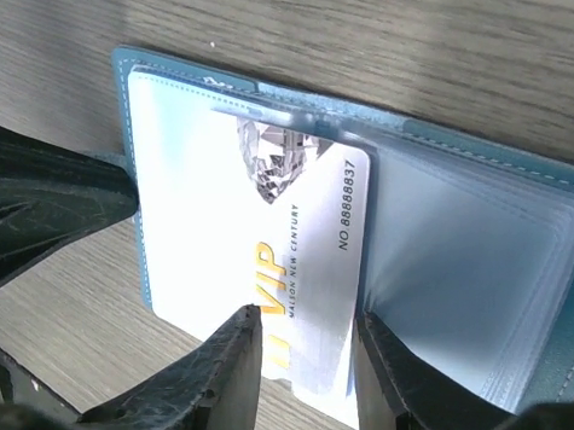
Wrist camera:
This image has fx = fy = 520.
gripper advance to level with the white credit card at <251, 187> (inches): 1.2
hand lateral shift for the card holder at <511, 237> (inches; use signs: + is left): -1.8
the white credit card horizontal side vs hand: left
